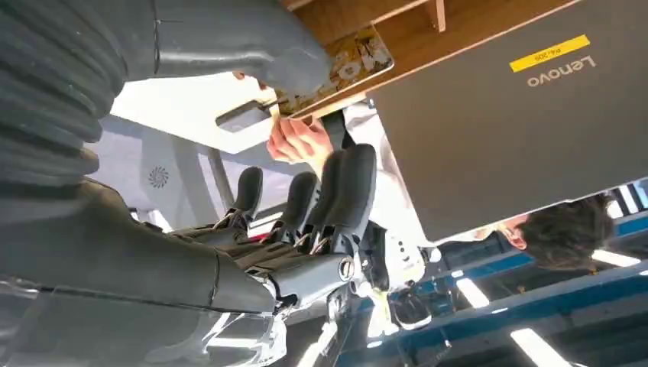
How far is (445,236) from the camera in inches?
12.95

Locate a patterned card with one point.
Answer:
[356, 56]

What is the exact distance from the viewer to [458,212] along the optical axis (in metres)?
0.330

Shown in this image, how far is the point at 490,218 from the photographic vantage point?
1.048 feet

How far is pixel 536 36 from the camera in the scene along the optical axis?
33.6 centimetres

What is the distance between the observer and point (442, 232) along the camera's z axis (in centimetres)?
33.1

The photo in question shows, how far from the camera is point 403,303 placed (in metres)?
1.995

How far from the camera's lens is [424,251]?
2059mm
